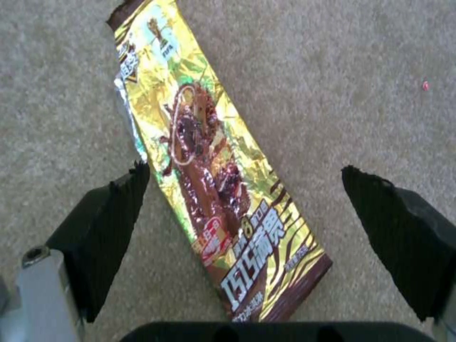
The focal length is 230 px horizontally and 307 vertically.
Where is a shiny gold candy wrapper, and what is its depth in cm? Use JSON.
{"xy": [261, 255], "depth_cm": 16.4}
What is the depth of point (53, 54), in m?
0.177
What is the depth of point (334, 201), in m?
0.193
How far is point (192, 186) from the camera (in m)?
0.167
